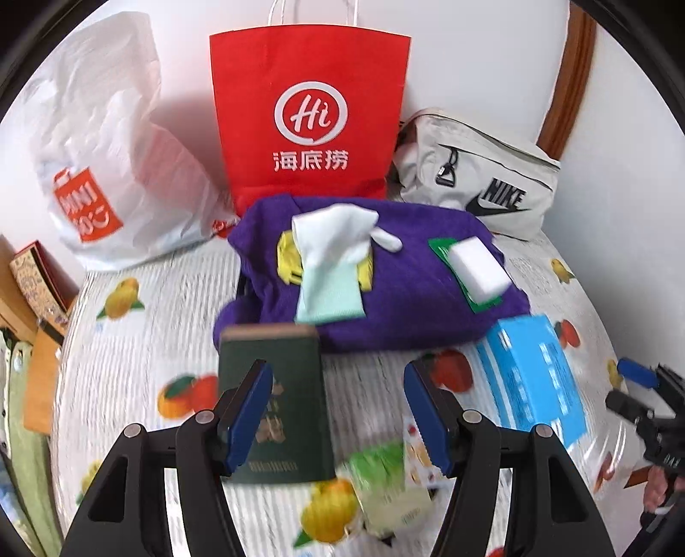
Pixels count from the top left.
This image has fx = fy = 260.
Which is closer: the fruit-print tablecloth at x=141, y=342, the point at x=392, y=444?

the point at x=392, y=444

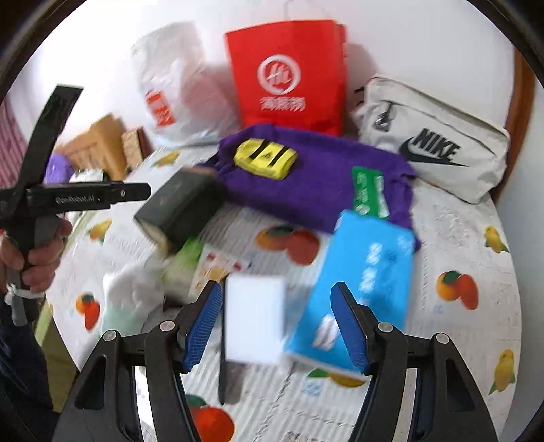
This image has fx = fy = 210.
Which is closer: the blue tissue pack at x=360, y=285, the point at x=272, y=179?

the blue tissue pack at x=360, y=285

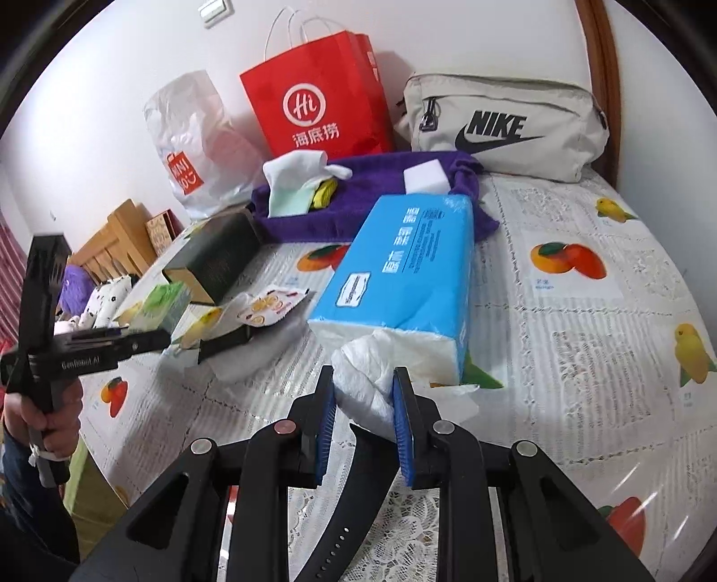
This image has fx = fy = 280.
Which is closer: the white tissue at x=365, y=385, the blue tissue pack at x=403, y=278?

the white tissue

